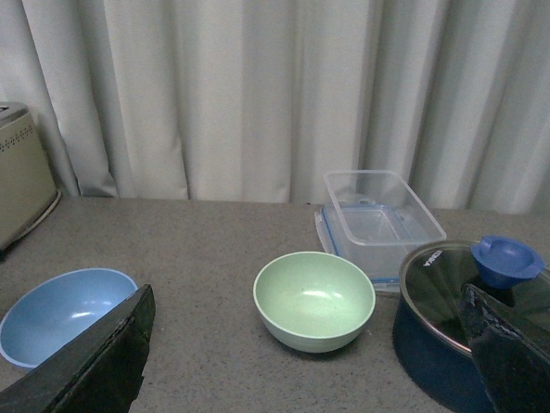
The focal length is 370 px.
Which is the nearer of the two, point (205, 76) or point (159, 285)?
point (159, 285)

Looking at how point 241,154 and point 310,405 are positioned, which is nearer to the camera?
point 310,405

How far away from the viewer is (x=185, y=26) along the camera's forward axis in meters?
0.561

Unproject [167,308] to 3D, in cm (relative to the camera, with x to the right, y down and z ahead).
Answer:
(-13.8, 13.0, 46.7)

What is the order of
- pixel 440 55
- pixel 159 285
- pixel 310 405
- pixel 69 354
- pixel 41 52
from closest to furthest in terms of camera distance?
pixel 69 354 → pixel 310 405 → pixel 159 285 → pixel 41 52 → pixel 440 55

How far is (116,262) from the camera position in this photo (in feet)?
1.808

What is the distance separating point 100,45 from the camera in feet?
1.916

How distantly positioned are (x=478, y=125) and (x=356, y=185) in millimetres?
223

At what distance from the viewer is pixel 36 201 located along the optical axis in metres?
0.625

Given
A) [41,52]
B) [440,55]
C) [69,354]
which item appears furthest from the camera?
[440,55]

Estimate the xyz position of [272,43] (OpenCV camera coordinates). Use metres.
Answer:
(-0.004, -0.248, 0.562)

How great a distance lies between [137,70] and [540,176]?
707mm

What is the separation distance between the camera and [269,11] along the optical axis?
0.539 m

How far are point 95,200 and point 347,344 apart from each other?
22.15 inches

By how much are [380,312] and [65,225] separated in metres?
0.547

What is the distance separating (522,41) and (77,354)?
0.722m

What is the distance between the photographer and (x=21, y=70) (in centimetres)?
58.3

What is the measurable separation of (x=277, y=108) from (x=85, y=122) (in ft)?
1.060

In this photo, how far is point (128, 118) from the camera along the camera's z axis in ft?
2.013

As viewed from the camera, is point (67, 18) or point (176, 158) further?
point (176, 158)

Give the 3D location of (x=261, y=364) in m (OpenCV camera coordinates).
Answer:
(-0.015, 0.171, 0.397)

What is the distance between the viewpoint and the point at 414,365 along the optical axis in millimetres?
373

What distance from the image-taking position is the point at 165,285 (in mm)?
506
